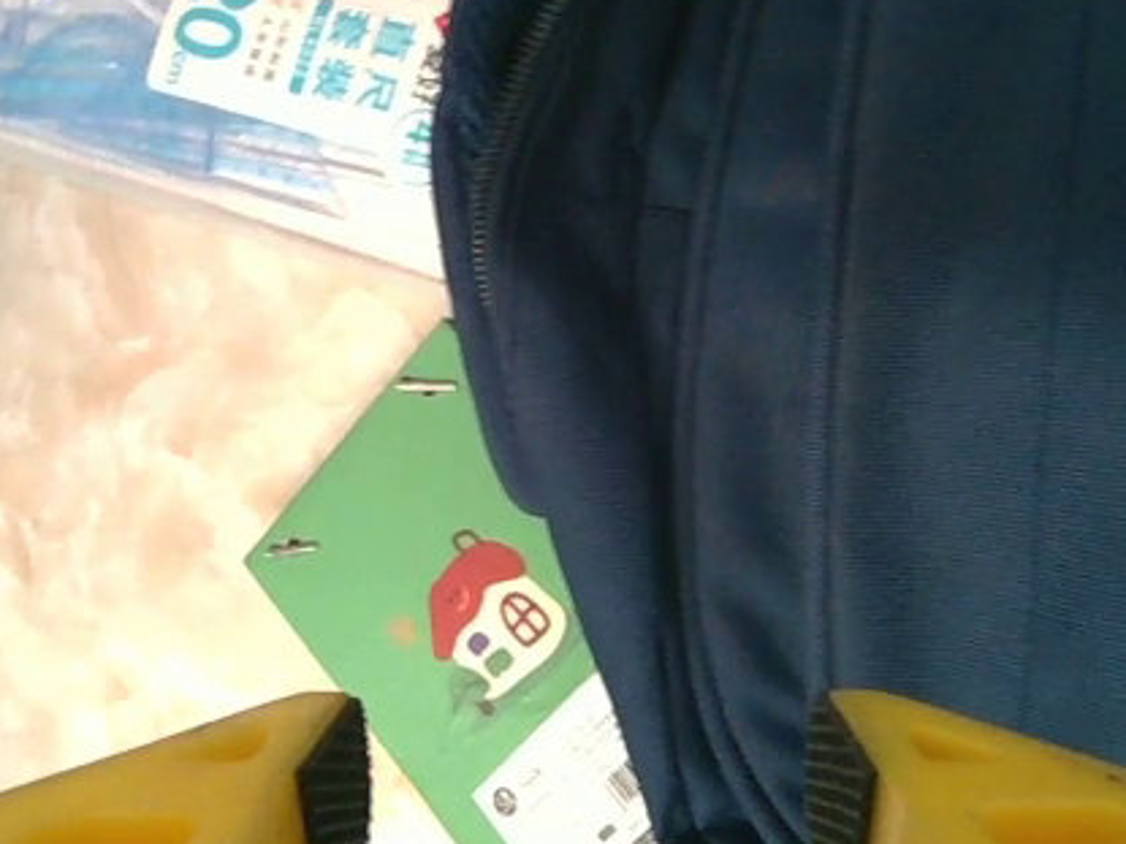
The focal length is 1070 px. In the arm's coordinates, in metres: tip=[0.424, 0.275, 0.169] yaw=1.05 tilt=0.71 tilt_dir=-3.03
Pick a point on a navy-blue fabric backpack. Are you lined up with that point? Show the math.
Navy-blue fabric backpack: pixel (937, 223)
Going straight down, the gripper lands at: (836, 611)
Offset right in the picture ≈ 0.019 m
Offset up in the picture ≈ 0.061 m
Picture right, in the arm's axes = (cos(yaw), sin(yaw)) = (cos(1.05), sin(1.05)) = (0.498, 0.867)
Picture up, in the arm's axes = (-sin(yaw), cos(yaw)) = (-0.867, 0.498)
Move = offset right × picture right + offset up × picture up = 0.019 × (0.498, 0.867) + 0.061 × (-0.867, 0.498) = (-0.043, 0.047) m
New position = tip + move = (0.424, 0.275) + (-0.043, 0.047) = (0.381, 0.322) m
Distance to move = √((-0.043)² + 0.047²) = 0.064 m
Lined up (within 0.02 m)? 0.064 ≥ 0.02, so no
